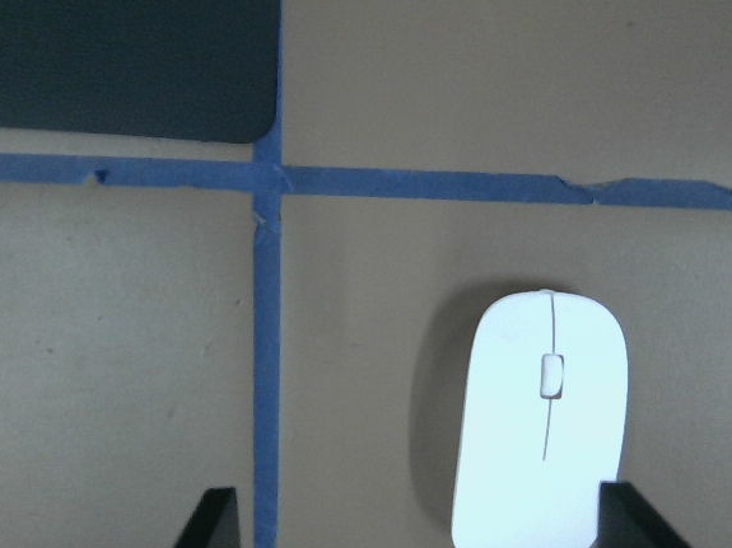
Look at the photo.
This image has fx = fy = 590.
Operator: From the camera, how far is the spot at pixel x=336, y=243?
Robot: about 8.4 inches
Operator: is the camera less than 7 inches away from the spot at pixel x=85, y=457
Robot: no
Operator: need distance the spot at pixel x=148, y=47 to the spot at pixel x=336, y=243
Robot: about 3.6 inches
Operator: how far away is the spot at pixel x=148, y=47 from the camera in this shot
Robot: about 7.8 inches
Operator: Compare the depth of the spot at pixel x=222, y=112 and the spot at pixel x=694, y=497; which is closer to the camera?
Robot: the spot at pixel x=222, y=112
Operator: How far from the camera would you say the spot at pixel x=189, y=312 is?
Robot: about 8.7 inches
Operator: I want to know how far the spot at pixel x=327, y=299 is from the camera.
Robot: about 8.6 inches
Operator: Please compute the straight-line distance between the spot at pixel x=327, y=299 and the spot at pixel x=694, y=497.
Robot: about 6.7 inches
